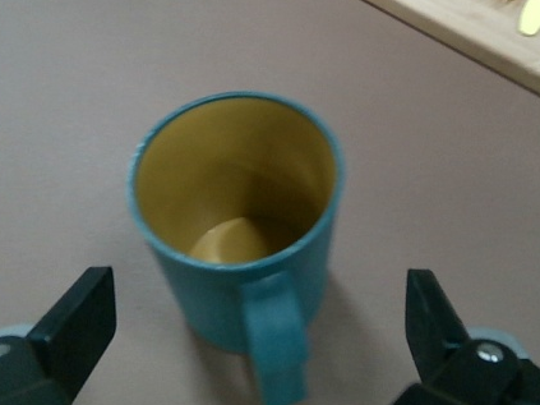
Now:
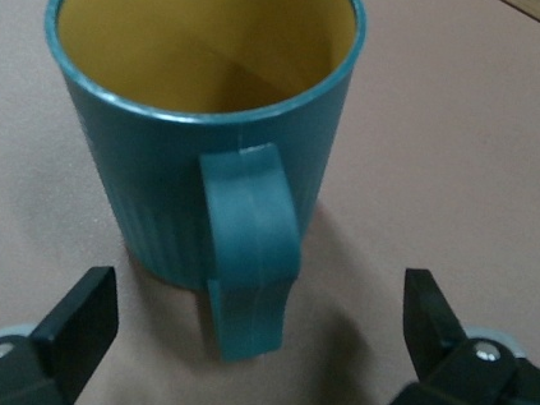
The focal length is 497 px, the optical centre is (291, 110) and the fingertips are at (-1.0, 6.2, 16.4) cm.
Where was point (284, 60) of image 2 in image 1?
[292, 174]
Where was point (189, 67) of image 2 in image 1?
[221, 182]
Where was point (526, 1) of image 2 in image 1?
[501, 66]
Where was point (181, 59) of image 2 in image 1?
[215, 178]
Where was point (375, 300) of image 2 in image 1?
[378, 351]
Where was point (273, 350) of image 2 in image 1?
[299, 401]
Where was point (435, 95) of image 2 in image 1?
[423, 164]
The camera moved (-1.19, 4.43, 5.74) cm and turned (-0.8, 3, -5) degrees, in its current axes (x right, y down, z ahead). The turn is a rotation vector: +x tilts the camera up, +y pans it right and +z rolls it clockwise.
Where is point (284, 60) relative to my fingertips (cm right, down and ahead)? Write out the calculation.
In image 1: (292, 174)
Lens distortion: small
Corrected for the turn = (292, 174) rotated by (0.8, -3, 5) degrees = (261, 166)
Parallax in y = 166 - 60 = 106 px
Pixels from centre = 166 - 110 = 56 px
Depth = (focal length * move down - pixels from centre * move ahead) / parallax = (497 * 4.43 - 56 * 5.74) / 106 = (2201.71 - 321.44) / 106 = 1880.27 / 106 = 17.7 cm
Right of the camera = (x - centre x) * depth / focal length = (284 - 291) * 17.7 / 497 = -0.2 cm
Down from the camera = (y - centre y) * depth / focal length = (60 - 110) * 17.7 / 497 = -1.8 cm
From the fingertips = (right, down, depth) - fingertips = (-0.2, -1.8, 17.7) - (-1.0, 6.2, 16.4) = (0.8, -8.0, 1.3) cm
Between the fingers? no
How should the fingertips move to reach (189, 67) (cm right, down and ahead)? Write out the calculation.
In image 1: (221, 182)
Lens distortion: small
Corrected for the turn = (221, 182) rotated by (0.8, -3, 5) degrees = (189, 168)
Parallax in y = 168 - 67 = 101 px
Pixels from centre = 168 - 110 = 58 px
Depth = (focal length * move down - pixels from centre * move ahead) / parallax = (497 * 4.43 - 58 * 5.74) / 101 = (2201.71 - 332.92) / 101 = 1868.79 / 101 = 18.5 cm
Right of the camera = (x - centre x) * depth / focal length = (189 - 291) * 18.5 / 497 = -3.8 cm
Down from the camera = (y - centre y) * depth / focal length = (67 - 110) * 18.5 / 497 = -1.6 cm
From the fingertips = (right, down, depth) - fingertips = (-3.8, -1.6, 18.5) - (-1.0, 6.2, 16.4) = (-2.8, -7.8, 2.1) cm
Between the fingers? no
